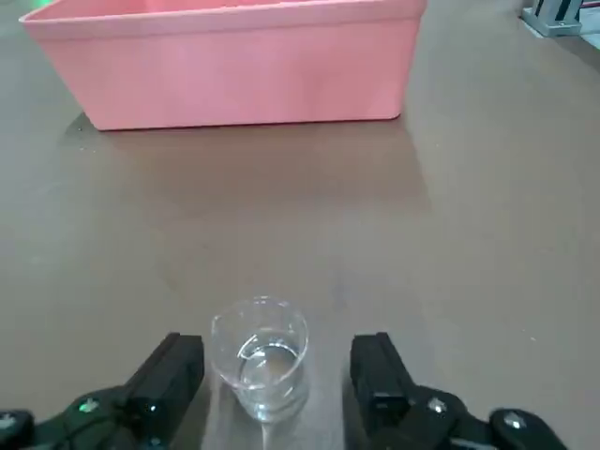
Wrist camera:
| camera distance the spot at (251,218) minus the spot at (532,404) (millimeters) | 96 |
| more distant of the spot at (514,83) / the spot at (251,376) | spot at (514,83) |
| camera-to-spot at (126,205) distance (millimeters) | 276 |
| distance camera to the spot at (178,216) (millimeters) | 263 |
| the spot at (162,84) depth from viewpoint (millimeters) | 313 |
| distance from the spot at (532,404) to the spot at (162,84) (millimeters) | 339 |
